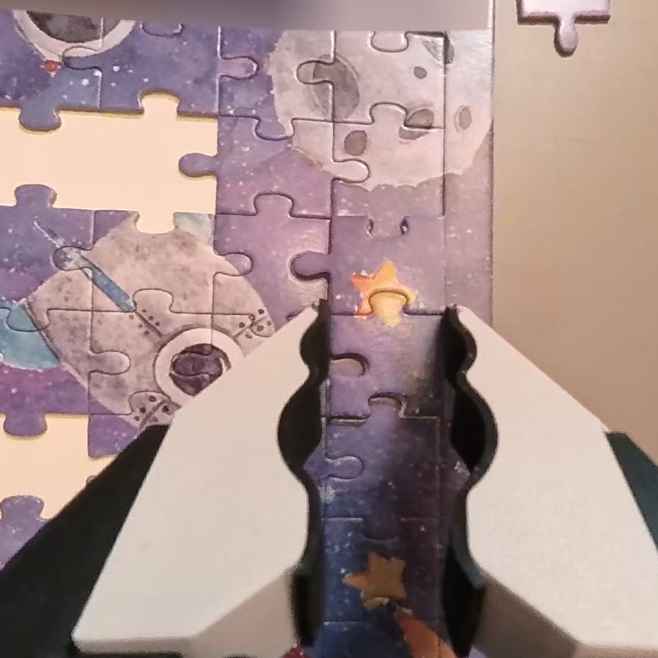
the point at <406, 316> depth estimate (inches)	6.2
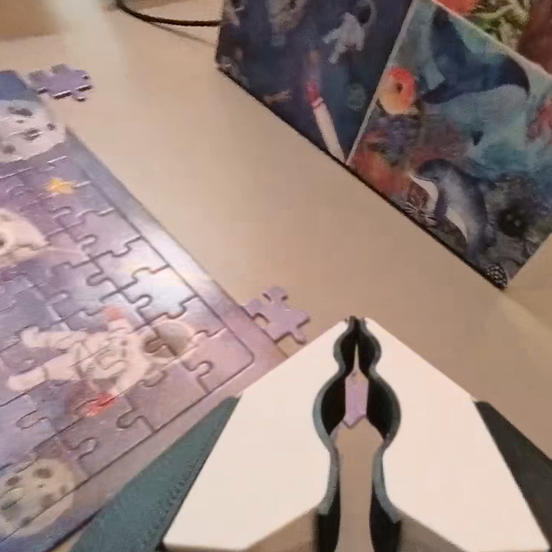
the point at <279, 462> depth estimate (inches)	2.9
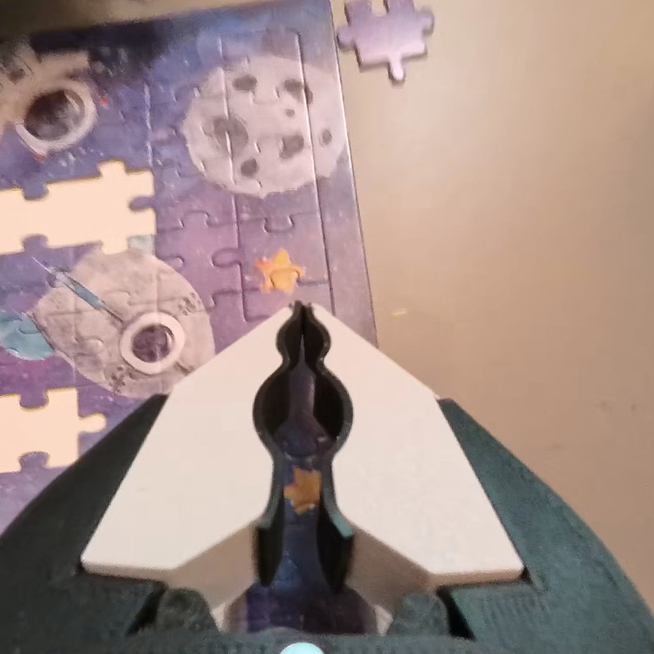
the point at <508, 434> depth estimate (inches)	6.1
